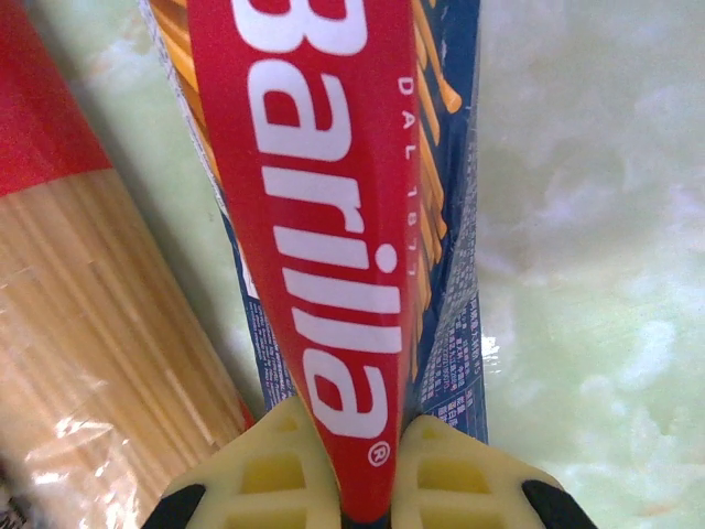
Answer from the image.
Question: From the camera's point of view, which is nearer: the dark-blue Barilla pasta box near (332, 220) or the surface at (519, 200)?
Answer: The dark-blue Barilla pasta box near (332, 220), it seems.

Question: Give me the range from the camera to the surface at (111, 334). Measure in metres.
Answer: The surface at (111, 334) sits about 0.106 metres away.

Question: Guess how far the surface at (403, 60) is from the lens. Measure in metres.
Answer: Somewhere near 0.042 metres.

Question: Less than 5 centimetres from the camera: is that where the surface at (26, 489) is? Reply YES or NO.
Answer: NO

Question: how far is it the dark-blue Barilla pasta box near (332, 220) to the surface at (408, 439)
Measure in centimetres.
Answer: approx 4.7 centimetres

